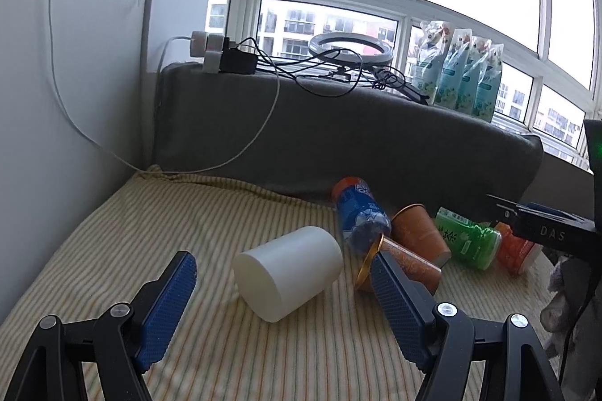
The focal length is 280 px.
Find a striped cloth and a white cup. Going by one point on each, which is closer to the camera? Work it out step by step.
Striped cloth: pixel (324, 381), depth ≈ 19.1 cm
White cup: pixel (277, 276), depth ≈ 22.5 cm
Compare the depths: 19.1 < 22.5
Answer: striped cloth
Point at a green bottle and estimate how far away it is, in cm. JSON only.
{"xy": [471, 242], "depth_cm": 33.0}
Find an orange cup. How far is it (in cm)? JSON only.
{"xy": [414, 227], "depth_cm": 33.7}
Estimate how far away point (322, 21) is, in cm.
108.8
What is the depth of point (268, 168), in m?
0.498
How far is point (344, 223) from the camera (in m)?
0.367
